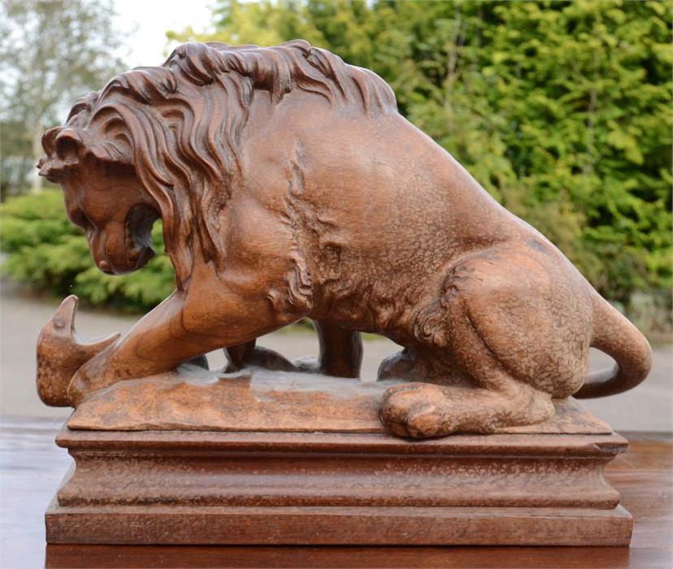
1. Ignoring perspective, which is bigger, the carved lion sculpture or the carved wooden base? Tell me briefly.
The carved lion sculpture, by longest dimension.
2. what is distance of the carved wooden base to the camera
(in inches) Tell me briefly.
Roughly 36.6 in from the viewpoint.
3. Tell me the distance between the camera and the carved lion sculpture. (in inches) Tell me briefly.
Close to 36.9 in.
